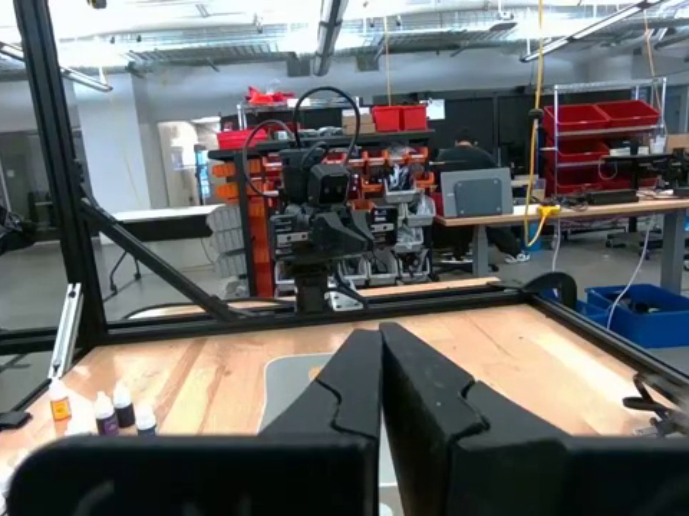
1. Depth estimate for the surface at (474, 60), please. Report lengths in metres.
4.85 m
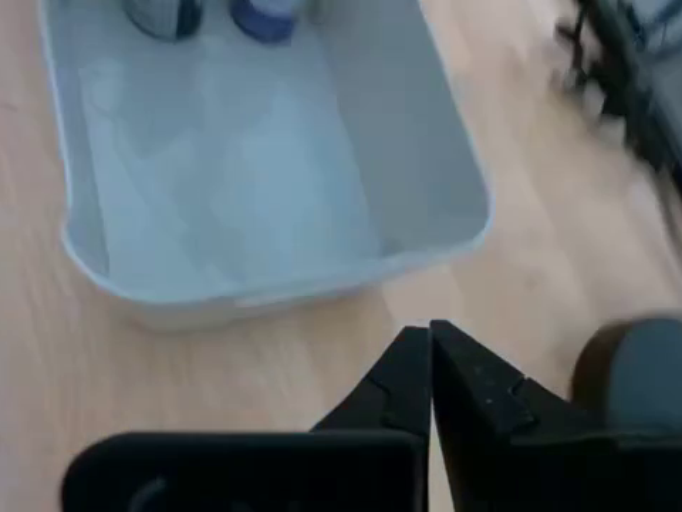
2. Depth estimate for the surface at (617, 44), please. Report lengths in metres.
0.34 m
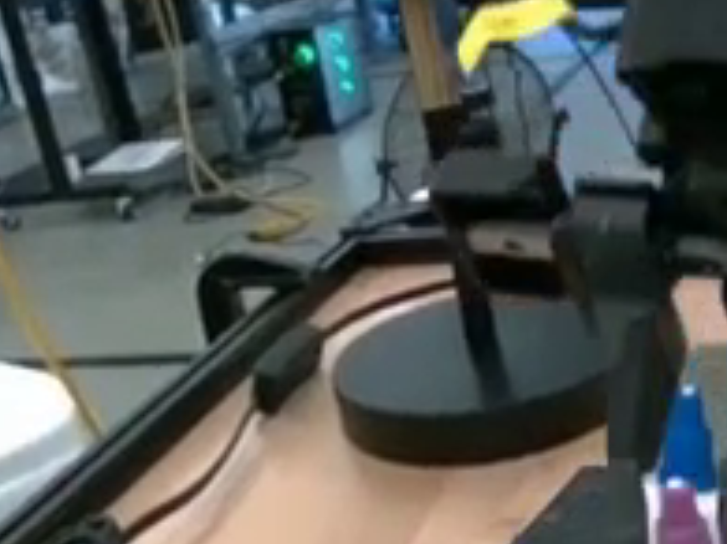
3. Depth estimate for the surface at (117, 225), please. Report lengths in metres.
4.09 m
